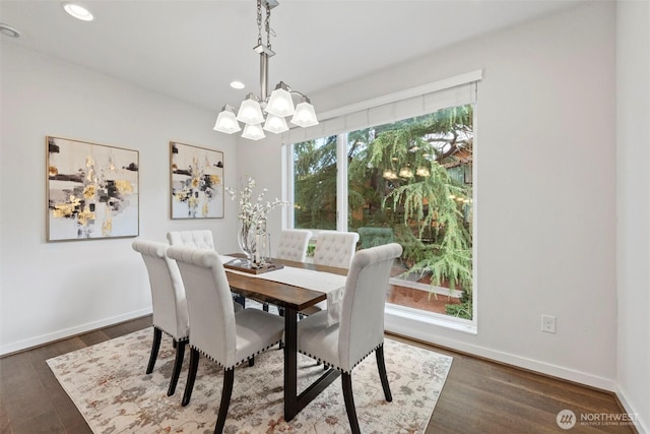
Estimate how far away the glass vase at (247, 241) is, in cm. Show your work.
Opposite edges: (239, 219), (252, 263)
Actual size ≈ 38.0 cm
Size in pixels = sqrt((252 - 239)^2 + (263 - 219)^2) = 46 px
Focal length ≈ 280 px
Distance from the camera = focal length * actual size / size in pixels = 280 * 38.0 / 46 = 231.3 cm
